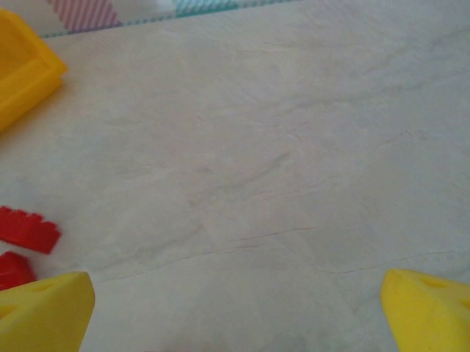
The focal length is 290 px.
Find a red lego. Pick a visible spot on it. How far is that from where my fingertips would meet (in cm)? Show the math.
Where the fingertips would meet: pixel (236, 285), depth: about 9.3 cm
Red lego: pixel (23, 229), depth: about 21.2 cm
Ahead = object depth - fingertip depth = 21.2 - 9.3 = 11.9 cm
Right of the fingertips: about -15.6 cm
Down from the fingertips: about 0.4 cm
Distance = sqrt(ahead^2 + right^2 + down^2) = sqrt(11.9^2 + (-15.6)^2 + 0.4^2) = 19.6 cm
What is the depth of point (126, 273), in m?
0.214
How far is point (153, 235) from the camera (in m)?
0.227
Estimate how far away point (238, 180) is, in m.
0.242
